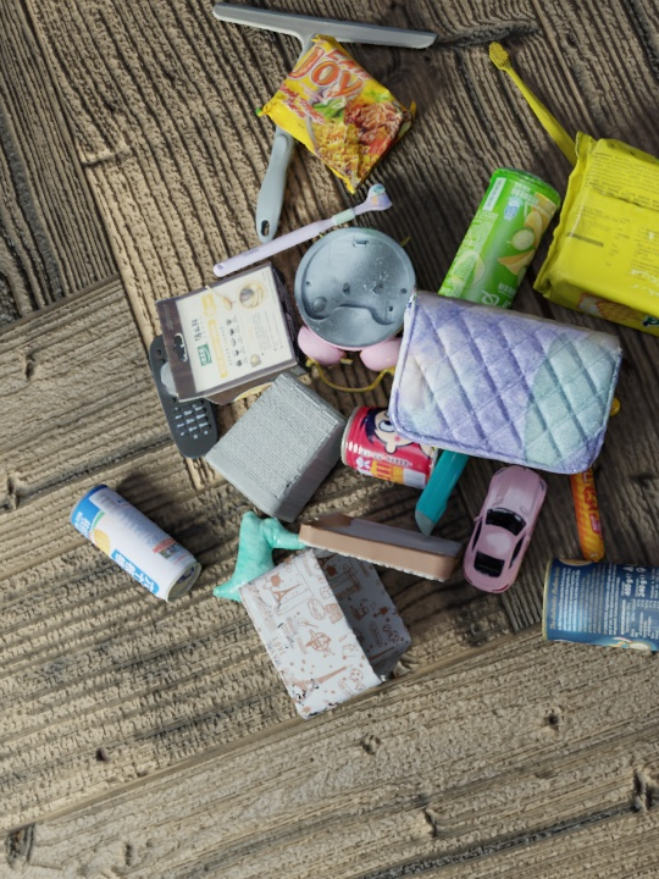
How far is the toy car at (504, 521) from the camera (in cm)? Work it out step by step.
Opposite edges: (524, 467), (482, 591)
True span ≈ 12.3 cm
Span in the image = √((524 − 482)² + (591 − 467)²) = 131 px
Focal length ≈ 1120 px
Depth = focal length × true span / span in the image = 1120 × 12.3 / 131 = 105.2 cm
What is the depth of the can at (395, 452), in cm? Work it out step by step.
Opposite edges: (343, 432), (434, 462)
True span ≈ 9.1 cm
Span in the image = √((434 − 343)² + (462 − 432)²) = 96 px
Depth = focal length × true span / span in the image = 1120 × 9.1 / 96 = 106.2 cm
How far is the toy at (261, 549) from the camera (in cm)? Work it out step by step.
Opposite edges: (270, 517), (238, 601)
True span ≈ 8.9 cm
Span in the image = √((270 − 238)² + (601 − 517)²) = 90 px
Depth = focal length × true span / span in the image = 1120 × 8.9 / 90 = 110.8 cm
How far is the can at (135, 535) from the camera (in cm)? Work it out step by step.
Opposite edges: (80, 499), (190, 588)
True span ≈ 14.2 cm
Span in the image = √((190 − 80)² + (588 − 499)²) = 141 px
Depth = focal length × true span / span in the image = 1120 × 14.2 / 141 = 112.8 cm
